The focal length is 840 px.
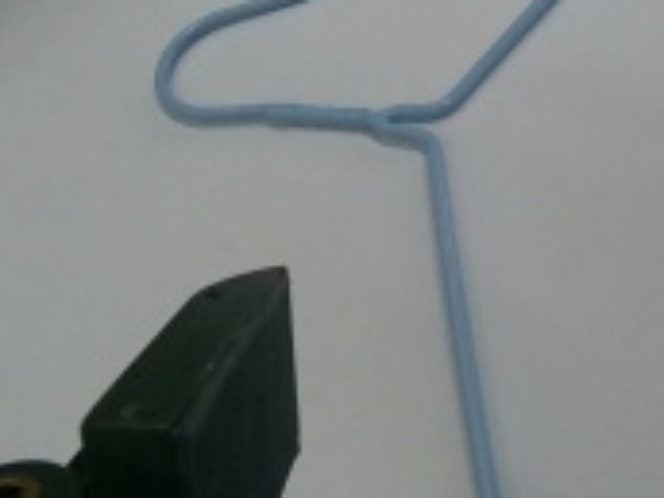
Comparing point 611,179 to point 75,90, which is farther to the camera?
point 75,90

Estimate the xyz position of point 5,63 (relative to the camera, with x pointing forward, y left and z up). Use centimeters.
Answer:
(31.3, 10.9, 6.3)

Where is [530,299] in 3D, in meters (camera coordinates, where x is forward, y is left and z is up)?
(0.198, -0.048, -0.012)

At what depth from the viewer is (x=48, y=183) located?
0.27 meters

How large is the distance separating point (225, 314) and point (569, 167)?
0.491 feet

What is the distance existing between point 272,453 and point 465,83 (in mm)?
172

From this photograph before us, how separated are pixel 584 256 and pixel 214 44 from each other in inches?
5.83

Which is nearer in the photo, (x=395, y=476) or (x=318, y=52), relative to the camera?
(x=395, y=476)

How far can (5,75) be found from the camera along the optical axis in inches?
12.17

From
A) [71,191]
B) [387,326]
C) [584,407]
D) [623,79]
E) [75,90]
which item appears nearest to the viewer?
[584,407]

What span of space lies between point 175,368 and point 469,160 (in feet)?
0.53

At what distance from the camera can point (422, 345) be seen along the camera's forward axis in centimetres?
20.1

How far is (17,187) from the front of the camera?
27.5 cm

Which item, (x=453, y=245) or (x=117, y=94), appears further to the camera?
(x=117, y=94)

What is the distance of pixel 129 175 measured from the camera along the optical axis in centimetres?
26.4

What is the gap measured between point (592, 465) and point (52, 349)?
14.4 cm

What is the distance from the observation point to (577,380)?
183 mm

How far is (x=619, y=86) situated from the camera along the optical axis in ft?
0.74

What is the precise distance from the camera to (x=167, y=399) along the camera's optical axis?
7.3 cm

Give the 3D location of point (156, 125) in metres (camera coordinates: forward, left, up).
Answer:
(0.272, 0.052, 0.038)

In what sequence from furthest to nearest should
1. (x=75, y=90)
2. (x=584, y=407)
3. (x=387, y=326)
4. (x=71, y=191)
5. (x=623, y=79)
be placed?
(x=75, y=90) → (x=71, y=191) → (x=623, y=79) → (x=387, y=326) → (x=584, y=407)

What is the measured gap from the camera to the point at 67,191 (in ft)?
0.88

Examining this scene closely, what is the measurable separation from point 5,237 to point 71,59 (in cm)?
7.2
